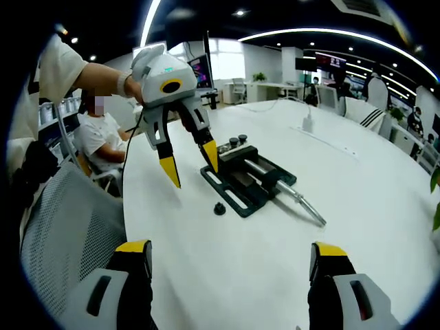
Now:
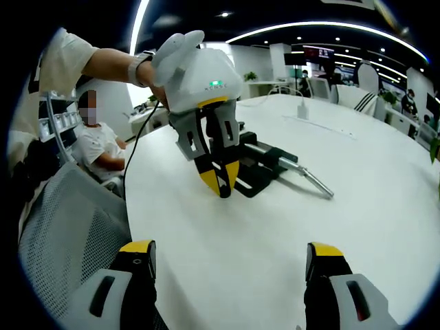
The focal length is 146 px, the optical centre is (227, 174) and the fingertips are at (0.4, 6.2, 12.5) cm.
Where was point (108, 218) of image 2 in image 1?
[105, 219]
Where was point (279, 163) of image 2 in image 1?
[276, 186]
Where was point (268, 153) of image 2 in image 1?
[267, 175]
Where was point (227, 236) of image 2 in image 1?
[219, 252]
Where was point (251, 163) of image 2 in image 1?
[248, 183]
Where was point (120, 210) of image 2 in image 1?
[117, 213]
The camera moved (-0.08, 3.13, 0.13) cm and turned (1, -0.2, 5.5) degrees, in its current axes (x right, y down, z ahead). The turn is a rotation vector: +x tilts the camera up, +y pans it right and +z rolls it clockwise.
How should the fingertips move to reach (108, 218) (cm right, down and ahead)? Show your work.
In image 1: (105, 219)
Lens distortion: too large to triangulate
Estimated depth ≈ 19.9 cm
Right of the camera ≈ -22.7 cm
Down from the camera ≈ 8.2 cm
Offset = (right, down, depth) − fingertips = (-22.7, 8.2, 19.9) − (0.4, 6.2, 12.5) = (-23.1, 2.0, 7.4) cm
Between the fingers? no
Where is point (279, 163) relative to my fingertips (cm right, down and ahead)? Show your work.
In image 1: (276, 186)
Lens distortion: small
Corrected for the turn = (276, 186) rotated by (-1, 0.2, -5.5) degrees = (278, 184)
Disparity in y = 184 − 163 = 21 px
Pixels from centre = 184 − 174 = 10 px
Depth = (focal length × move down − pixels from centre × move ahead) / disparity = (146 × 3.13 − 10 × 0.13) / 21 = (456.98 − 1.3) / 21 = 455.68 / 21 = 21.7 cm
Right of the camera ≈ 8.0 cm
Down from the camera ≈ -1.8 cm
Offset = (right, down, depth) − fingertips = (8.0, -1.8, 21.7) − (0.4, 6.2, 12.5) = (7.6, -8.0, 9.2) cm
Between the fingers? no
